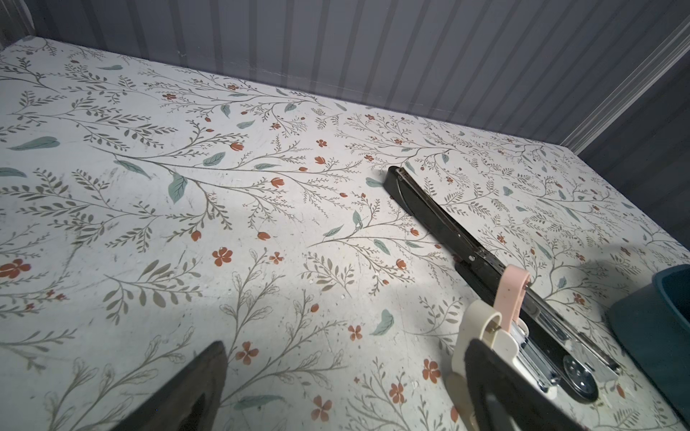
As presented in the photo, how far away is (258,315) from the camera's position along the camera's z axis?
0.190 meters

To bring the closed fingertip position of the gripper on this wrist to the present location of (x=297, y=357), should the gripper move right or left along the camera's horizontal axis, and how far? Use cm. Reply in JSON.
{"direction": "left", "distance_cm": 3.5}

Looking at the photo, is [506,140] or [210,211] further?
[506,140]

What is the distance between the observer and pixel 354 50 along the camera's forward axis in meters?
0.457

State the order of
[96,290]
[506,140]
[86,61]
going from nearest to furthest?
[96,290] < [86,61] < [506,140]

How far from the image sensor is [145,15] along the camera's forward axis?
14.71 inches

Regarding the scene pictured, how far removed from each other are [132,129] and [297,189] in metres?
0.195

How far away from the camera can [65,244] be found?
0.184m

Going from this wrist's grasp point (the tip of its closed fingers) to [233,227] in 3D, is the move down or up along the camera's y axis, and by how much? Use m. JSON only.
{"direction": "up", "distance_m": 0.040}

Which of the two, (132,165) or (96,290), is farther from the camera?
(132,165)

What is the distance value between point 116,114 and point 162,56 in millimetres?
199

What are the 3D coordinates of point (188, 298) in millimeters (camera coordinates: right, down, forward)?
(-120, 59, 184)

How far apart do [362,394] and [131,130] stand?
1.135 feet

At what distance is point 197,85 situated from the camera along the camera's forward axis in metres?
0.367

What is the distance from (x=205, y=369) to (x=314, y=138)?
32.3 centimetres

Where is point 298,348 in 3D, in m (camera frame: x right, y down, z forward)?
(-0.036, 0.094, 0.183)

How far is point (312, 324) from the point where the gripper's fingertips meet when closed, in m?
0.110

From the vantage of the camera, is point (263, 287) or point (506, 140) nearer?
point (263, 287)

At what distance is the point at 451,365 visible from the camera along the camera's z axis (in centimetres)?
20.6

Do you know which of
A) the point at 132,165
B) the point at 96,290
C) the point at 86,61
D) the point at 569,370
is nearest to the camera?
the point at 96,290

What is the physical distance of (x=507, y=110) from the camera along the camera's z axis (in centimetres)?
61.0

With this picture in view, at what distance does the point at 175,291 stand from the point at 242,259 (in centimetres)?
5.2

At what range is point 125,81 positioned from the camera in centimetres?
32.5

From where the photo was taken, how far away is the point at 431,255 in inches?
11.02

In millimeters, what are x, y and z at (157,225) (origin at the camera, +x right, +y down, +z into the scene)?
(-165, 9, 213)

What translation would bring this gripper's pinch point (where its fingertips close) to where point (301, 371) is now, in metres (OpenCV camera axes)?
(-0.031, 0.055, 0.080)

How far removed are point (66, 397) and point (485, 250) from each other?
343 millimetres
